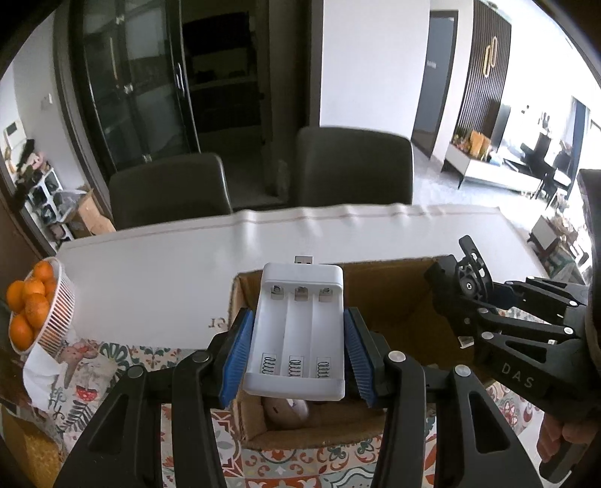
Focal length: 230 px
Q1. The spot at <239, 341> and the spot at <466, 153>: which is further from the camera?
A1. The spot at <466, 153> is deeper.

